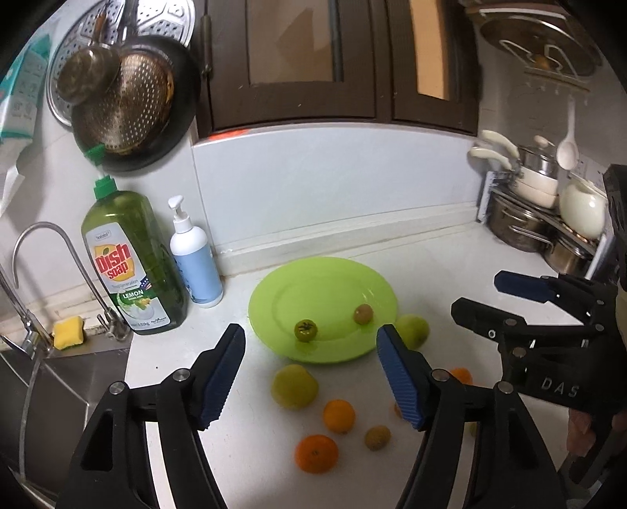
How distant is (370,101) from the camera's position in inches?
16.27

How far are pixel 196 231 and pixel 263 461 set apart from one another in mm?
308

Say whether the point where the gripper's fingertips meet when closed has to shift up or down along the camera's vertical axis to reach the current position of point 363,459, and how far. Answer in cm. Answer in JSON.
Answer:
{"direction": "down", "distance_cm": 16.2}

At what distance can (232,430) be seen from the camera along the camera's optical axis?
0.21m

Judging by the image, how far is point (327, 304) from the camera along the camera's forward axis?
36.8cm

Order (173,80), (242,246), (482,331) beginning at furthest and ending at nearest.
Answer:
(242,246) > (173,80) > (482,331)

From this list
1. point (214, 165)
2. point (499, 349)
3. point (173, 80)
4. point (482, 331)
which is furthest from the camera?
point (214, 165)

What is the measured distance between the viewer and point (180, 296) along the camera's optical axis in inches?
13.80

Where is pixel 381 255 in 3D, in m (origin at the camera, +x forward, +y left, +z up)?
(0.478, -0.145, 0.021)

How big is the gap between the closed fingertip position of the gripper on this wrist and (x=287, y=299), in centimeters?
25.3

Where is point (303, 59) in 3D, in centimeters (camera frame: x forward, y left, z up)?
(34.2, 1.3, 40.5)

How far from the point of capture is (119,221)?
0.22 meters

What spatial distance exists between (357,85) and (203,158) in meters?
0.34

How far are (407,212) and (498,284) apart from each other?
1.299 ft

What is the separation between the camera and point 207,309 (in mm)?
374

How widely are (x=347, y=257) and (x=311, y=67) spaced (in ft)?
1.31

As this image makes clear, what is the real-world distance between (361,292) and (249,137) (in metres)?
0.31

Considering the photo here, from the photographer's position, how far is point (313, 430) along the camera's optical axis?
0.21m

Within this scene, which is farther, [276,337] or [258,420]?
[276,337]

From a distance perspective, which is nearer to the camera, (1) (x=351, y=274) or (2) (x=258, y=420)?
(2) (x=258, y=420)

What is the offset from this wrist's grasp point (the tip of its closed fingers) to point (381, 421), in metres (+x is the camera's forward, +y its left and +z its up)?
(0.085, -0.078, -0.135)

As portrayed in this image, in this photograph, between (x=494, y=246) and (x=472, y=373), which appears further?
(x=494, y=246)

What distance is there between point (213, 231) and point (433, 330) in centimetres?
39.8

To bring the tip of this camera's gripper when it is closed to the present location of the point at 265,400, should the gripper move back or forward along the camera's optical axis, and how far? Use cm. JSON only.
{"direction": "forward", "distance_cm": 11.5}

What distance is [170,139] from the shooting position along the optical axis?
0.904ft

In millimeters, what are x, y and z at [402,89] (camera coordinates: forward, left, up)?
(410, -209, 402)

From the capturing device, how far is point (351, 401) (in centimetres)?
24.0
